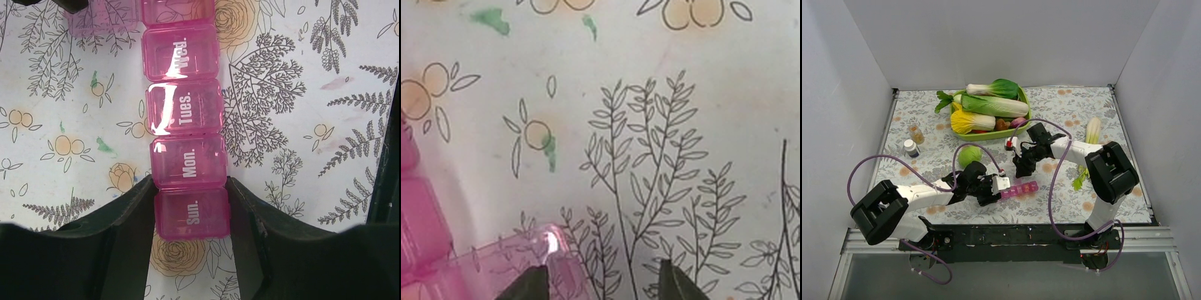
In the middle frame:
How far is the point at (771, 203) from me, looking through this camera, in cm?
approximately 15.6 cm
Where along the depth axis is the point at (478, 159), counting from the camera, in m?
approximately 0.177 m
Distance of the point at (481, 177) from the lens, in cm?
approximately 17.7 cm
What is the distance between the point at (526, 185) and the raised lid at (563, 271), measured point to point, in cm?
approximately 2.8 cm
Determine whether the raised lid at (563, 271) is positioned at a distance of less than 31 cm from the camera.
yes
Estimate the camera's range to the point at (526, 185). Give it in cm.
approximately 17.4 cm
